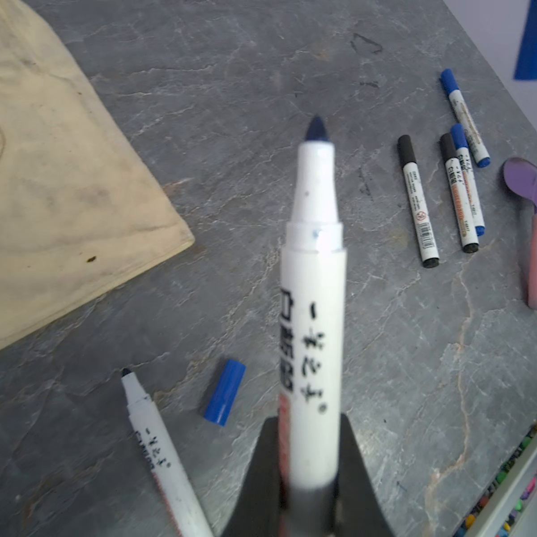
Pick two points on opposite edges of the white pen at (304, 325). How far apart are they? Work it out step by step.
Actual span ≈ 1.2 cm
Edges: (280, 325), (343, 326)
Span in pixels = √((343 - 280)² + (326 - 325)²) = 63 px
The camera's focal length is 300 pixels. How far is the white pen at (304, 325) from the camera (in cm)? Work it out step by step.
Depth = focal length · actual span / span in pixels = 300 · 1.2 / 63 = 5.7 cm
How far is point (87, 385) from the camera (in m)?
0.168
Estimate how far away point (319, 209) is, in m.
0.056
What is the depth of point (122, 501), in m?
0.157
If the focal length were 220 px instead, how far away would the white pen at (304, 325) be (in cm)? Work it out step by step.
Depth = focal length · actual span / span in pixels = 220 · 1.2 / 63 = 4.2 cm
